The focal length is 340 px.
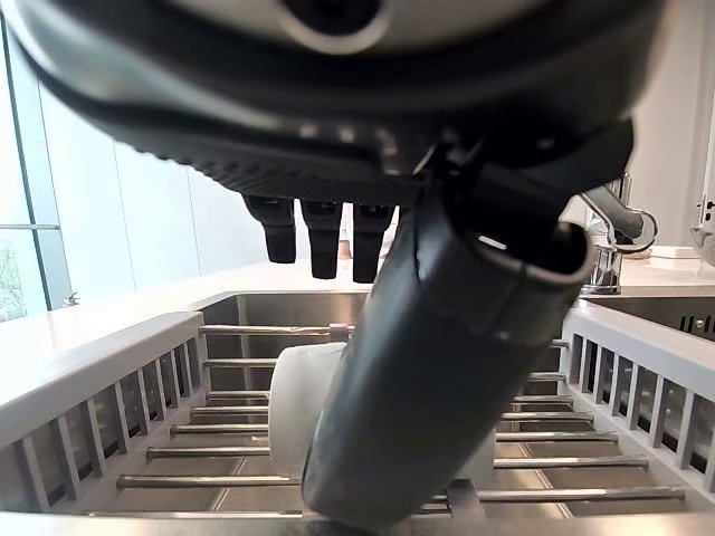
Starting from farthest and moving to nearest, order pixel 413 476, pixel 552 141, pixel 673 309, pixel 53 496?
1. pixel 673 309
2. pixel 53 496
3. pixel 413 476
4. pixel 552 141

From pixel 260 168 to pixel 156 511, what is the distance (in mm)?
177

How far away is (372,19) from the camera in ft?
0.13

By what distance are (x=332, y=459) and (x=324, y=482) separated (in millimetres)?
10

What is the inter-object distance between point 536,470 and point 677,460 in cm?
6.4

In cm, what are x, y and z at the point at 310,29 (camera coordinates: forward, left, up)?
(4.2, 0.8, 3.1)

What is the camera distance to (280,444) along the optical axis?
0.507 feet

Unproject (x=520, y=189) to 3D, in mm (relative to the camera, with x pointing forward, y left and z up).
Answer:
(55, -24, 15)

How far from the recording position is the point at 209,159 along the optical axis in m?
0.06

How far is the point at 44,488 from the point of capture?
13.3cm

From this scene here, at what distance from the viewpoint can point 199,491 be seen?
0.567 ft

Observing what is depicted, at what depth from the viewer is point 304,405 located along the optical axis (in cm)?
15.7

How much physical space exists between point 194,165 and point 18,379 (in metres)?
0.15

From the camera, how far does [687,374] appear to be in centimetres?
15.6

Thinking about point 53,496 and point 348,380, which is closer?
point 348,380

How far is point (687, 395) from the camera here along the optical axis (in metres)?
0.16

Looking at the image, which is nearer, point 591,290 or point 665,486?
point 665,486

